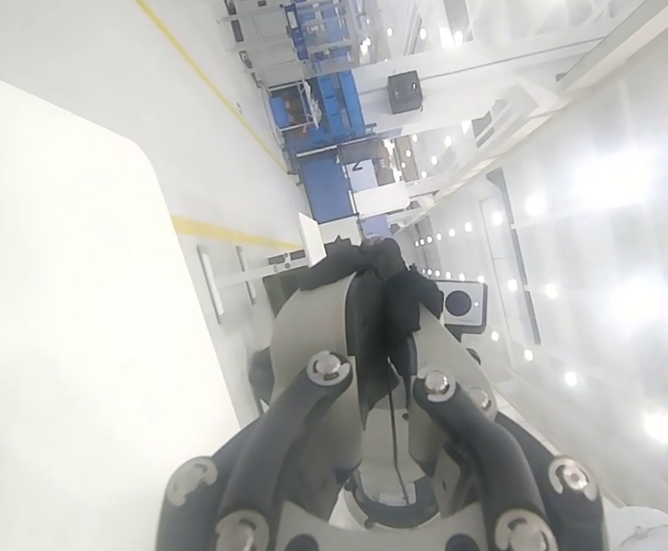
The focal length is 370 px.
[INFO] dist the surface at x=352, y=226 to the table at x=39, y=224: 608cm
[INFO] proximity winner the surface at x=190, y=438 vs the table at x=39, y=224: the table at x=39, y=224
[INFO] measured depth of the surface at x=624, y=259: 409cm
